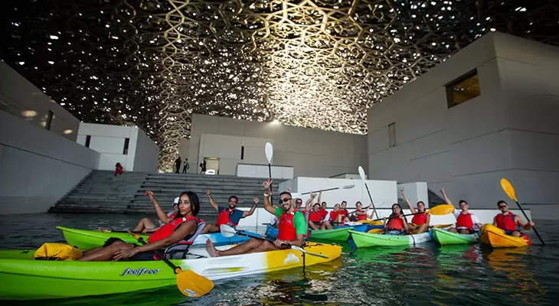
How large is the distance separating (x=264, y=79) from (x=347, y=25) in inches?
296

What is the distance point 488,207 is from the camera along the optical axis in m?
12.5

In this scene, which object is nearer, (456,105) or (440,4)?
(440,4)

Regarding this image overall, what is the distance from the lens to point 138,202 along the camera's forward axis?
1245 centimetres

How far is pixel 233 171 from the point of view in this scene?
23266 millimetres

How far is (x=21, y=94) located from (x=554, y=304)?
15.0 meters

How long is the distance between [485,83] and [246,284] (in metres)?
14.8

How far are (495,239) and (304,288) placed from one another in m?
5.40

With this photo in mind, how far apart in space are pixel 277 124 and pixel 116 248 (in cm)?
2385

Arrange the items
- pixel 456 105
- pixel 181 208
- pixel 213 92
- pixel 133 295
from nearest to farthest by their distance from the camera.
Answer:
pixel 133 295, pixel 181 208, pixel 456 105, pixel 213 92

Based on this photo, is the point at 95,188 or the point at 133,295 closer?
the point at 133,295

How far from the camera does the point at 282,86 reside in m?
20.2

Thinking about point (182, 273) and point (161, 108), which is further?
point (161, 108)

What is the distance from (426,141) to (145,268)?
17.4 meters

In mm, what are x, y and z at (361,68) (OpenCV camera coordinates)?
(5219, -5415, 17469)

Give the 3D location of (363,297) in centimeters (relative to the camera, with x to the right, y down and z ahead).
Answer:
(85, 147, 277)

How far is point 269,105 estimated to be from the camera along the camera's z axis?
23516 millimetres

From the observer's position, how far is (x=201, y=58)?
55.0ft

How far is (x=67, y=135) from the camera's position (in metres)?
13.7

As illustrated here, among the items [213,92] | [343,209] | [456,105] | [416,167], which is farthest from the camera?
[213,92]

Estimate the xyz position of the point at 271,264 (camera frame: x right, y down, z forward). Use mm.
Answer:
(-110, 1530, 3748)

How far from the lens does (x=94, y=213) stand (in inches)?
441

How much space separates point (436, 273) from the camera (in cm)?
380
